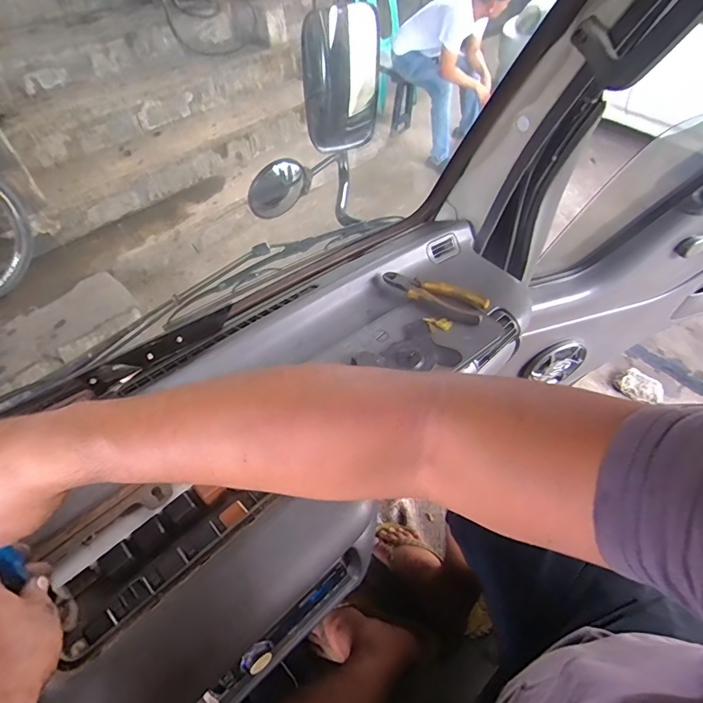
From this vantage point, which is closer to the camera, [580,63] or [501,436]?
[501,436]

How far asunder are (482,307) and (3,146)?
2.354m

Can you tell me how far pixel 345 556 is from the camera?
518mm

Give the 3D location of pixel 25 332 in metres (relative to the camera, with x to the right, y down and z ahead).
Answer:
(-1.473, -0.087, 2.003)

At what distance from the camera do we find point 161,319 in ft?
2.004

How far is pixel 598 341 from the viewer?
3.827ft

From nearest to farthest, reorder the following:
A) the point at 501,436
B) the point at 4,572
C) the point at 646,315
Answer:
the point at 501,436 → the point at 4,572 → the point at 646,315

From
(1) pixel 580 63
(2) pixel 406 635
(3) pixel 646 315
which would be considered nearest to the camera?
(1) pixel 580 63

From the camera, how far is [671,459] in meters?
0.192

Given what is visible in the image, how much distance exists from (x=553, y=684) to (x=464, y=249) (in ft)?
1.919

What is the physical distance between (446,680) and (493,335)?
61.5cm

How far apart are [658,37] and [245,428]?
1.622 feet

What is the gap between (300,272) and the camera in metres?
0.732

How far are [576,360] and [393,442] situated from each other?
100.0 centimetres

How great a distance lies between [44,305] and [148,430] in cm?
235.2

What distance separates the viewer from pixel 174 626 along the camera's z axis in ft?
1.295

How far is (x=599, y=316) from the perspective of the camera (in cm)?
103.0

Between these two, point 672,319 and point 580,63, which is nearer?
point 580,63

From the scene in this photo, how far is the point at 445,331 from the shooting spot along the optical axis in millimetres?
596

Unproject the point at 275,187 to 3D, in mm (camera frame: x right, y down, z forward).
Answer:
(-164, -355, 959)

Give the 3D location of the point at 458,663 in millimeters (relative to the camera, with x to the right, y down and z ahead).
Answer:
(198, 576, 819)

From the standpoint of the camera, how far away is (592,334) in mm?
1121

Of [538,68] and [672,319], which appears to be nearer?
[538,68]
